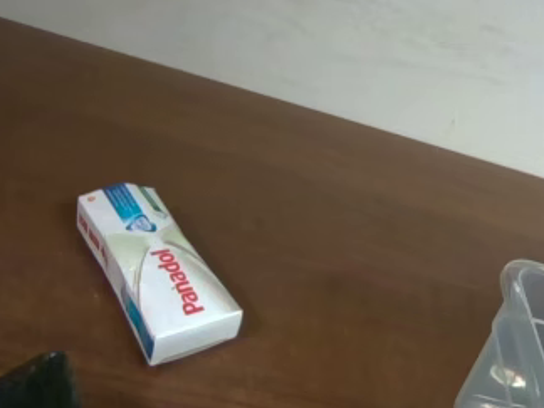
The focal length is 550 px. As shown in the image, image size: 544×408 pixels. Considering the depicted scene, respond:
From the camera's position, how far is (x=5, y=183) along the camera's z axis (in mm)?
390

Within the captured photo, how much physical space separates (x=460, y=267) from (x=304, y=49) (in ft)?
0.959

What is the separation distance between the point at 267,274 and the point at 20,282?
0.470ft

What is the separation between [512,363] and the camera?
0.222 meters

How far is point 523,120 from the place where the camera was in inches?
22.92

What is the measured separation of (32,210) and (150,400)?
0.162 metres

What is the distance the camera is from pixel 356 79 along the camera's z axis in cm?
59.1

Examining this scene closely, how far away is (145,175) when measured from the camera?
0.433 metres

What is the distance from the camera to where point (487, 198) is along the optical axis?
21.08 inches

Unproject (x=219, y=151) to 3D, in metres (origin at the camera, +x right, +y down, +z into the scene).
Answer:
(-0.044, -0.046, 0.488)

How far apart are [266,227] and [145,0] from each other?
0.314 metres

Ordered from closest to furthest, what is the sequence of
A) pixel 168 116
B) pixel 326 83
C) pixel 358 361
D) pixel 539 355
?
1. pixel 539 355
2. pixel 358 361
3. pixel 168 116
4. pixel 326 83

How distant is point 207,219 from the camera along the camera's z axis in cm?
40.7

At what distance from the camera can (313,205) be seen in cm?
45.3

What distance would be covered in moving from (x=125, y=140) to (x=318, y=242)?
7.22 inches

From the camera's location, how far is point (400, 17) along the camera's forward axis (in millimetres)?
550

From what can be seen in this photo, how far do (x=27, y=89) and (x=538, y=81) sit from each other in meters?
0.504

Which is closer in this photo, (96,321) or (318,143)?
(96,321)

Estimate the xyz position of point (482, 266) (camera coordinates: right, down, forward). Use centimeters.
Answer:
(17.5, 5.2, 43.6)

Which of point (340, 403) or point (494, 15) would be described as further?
point (494, 15)

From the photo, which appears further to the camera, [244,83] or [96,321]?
[244,83]

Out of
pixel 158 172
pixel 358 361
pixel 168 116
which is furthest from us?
pixel 168 116

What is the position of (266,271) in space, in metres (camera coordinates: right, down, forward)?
(-0.003, 0.045, 0.373)
